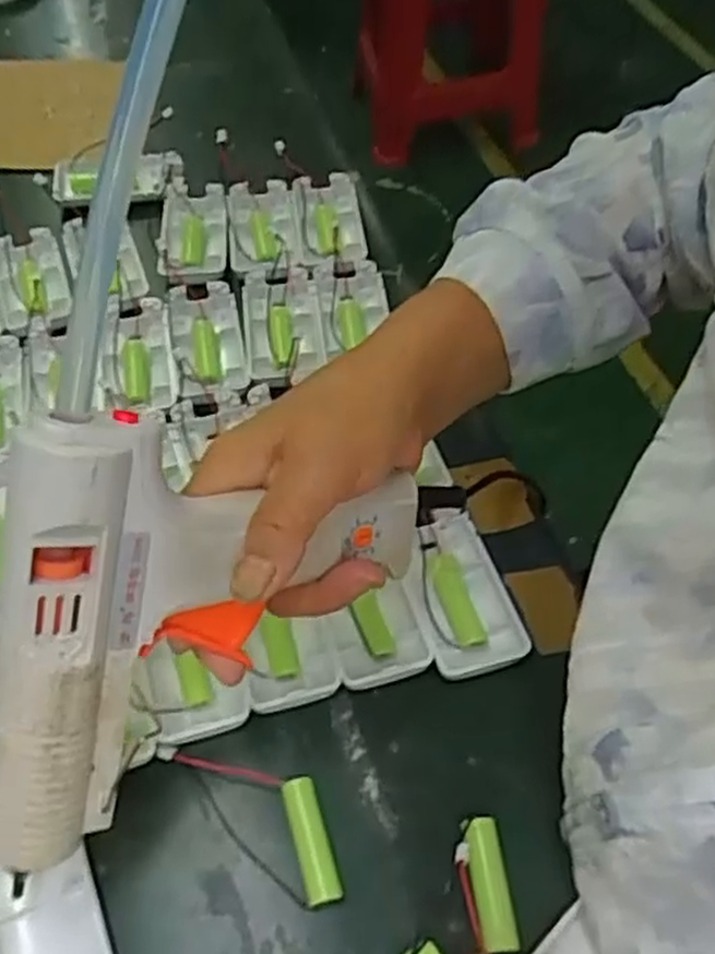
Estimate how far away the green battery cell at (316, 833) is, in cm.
35.1
